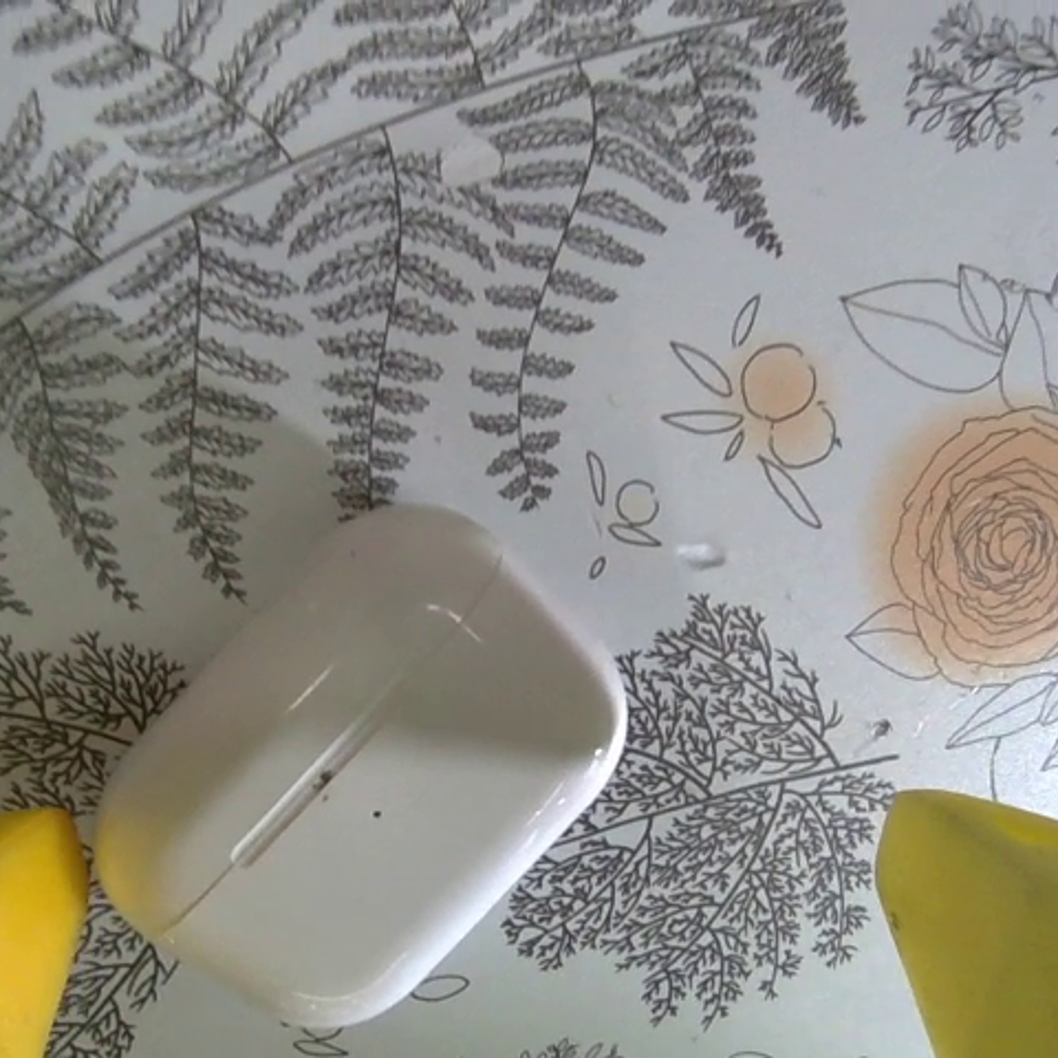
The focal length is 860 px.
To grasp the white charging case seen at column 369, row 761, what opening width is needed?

2.2 inches

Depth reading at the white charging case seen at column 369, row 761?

3.7 inches

